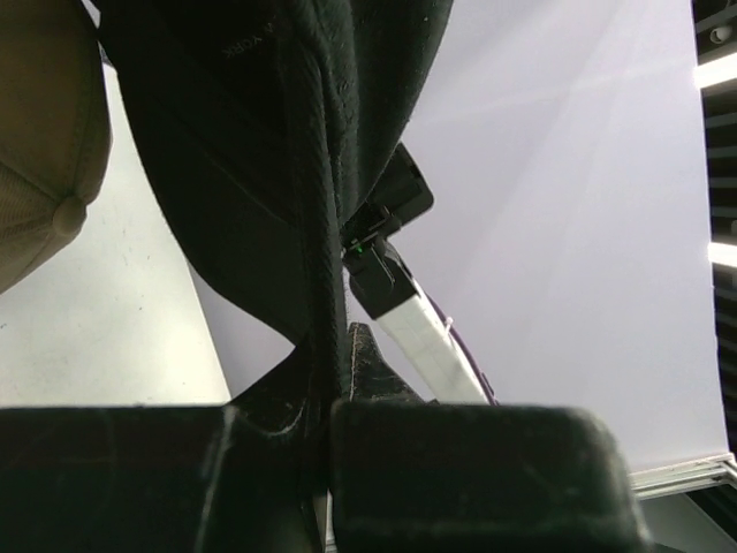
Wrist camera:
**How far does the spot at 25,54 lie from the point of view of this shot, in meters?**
roughly 0.147 m

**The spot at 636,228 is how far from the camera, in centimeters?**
roughly 83.2 cm

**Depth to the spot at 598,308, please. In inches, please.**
roughly 34.1 in

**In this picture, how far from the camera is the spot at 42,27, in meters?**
roughly 0.152 m

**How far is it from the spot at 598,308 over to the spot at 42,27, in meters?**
roughly 0.923 m

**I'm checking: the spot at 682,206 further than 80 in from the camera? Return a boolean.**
false

